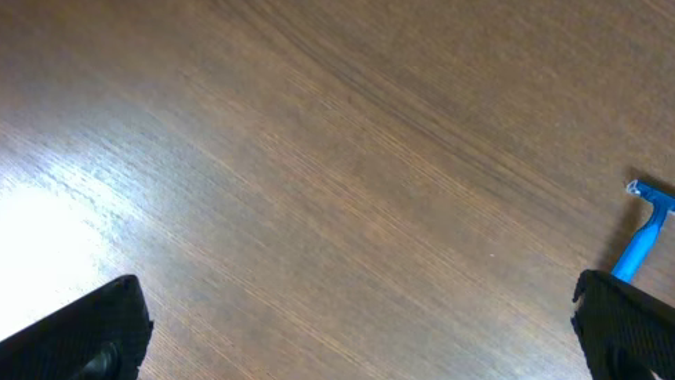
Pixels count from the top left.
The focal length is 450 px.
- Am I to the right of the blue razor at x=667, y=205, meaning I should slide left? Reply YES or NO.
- NO
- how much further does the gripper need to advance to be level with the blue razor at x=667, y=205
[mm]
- 186 mm
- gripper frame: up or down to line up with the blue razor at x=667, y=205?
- down
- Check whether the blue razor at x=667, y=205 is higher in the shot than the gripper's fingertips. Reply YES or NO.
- YES
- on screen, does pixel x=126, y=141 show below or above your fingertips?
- above
